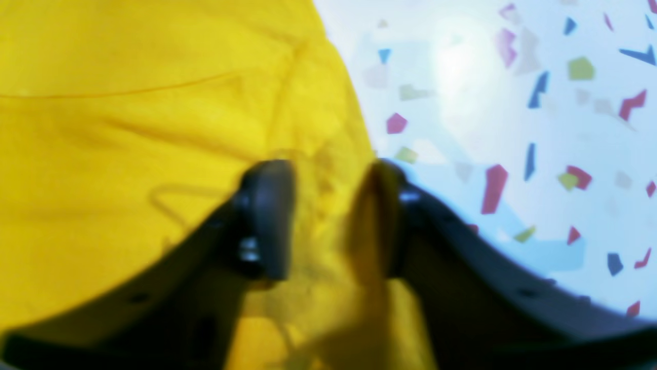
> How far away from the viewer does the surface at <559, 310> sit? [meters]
0.048 meters.
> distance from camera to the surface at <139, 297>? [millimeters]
57 millimeters.
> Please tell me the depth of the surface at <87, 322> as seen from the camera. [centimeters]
4.9 centimeters.
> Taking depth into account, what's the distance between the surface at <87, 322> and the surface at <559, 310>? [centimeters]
8.3 centimeters.
